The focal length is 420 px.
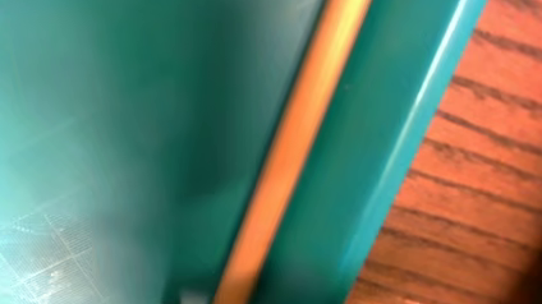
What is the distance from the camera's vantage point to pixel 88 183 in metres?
0.087

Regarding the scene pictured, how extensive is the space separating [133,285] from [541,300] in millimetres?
105

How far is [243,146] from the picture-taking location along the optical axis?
89 millimetres

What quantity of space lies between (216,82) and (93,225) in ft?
0.137

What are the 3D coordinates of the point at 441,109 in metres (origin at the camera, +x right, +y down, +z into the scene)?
(0.037, -0.009, 0.093)

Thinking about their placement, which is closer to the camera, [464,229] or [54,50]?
[54,50]

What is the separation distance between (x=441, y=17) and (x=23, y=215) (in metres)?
0.091

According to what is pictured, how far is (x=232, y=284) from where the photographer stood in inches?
3.75

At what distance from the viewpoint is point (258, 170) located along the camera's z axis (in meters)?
0.091

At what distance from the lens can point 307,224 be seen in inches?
3.40

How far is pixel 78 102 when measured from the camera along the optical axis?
84mm

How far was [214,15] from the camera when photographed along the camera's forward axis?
82 mm

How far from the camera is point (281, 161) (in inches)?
3.49

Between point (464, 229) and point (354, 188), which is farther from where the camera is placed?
point (464, 229)

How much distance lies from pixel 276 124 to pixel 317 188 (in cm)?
1.6

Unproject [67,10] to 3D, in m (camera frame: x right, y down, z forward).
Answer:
(-0.039, -0.027, 0.080)

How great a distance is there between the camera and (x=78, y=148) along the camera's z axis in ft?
0.280

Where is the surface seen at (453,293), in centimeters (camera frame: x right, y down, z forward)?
(4.7, 3.6, 10.6)

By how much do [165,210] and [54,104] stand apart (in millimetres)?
32
